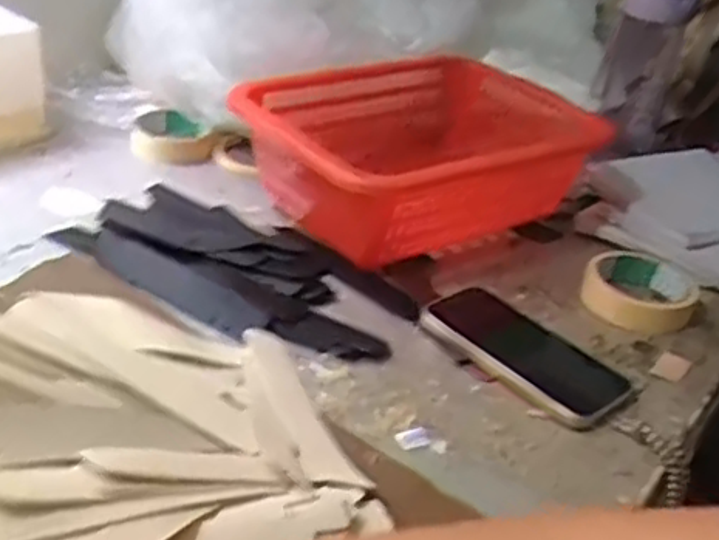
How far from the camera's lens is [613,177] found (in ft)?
2.96

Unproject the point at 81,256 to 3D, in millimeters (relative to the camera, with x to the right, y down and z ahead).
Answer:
(-233, -12, 748)

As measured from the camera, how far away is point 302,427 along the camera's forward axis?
0.57m

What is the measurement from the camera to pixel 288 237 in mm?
782

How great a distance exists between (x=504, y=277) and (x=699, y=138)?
477 mm

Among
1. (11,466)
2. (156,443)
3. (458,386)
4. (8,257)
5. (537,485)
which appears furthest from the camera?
(8,257)

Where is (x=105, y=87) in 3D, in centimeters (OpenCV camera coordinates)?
(-28.0, -20.2, 98.9)

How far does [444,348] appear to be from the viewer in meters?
0.68

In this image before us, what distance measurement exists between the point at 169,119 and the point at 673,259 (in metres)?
0.53

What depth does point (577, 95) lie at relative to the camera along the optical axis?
114.9 cm

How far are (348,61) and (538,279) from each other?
276 millimetres

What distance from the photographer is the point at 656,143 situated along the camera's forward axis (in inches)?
43.02

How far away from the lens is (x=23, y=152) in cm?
87.9

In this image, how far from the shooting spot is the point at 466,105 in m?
0.94

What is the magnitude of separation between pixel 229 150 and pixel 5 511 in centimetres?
58.4

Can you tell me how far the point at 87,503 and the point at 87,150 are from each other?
56.1 cm

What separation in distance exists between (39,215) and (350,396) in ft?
1.17

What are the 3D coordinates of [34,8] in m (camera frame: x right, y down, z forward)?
(-0.397, -0.320, 1.095)

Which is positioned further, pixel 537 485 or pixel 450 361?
pixel 450 361

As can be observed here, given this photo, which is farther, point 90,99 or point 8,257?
point 90,99

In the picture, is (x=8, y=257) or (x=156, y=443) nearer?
(x=156, y=443)

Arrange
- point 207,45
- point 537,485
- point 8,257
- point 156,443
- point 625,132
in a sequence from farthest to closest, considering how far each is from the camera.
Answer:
point 625,132
point 207,45
point 8,257
point 537,485
point 156,443

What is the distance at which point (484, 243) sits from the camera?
826 millimetres
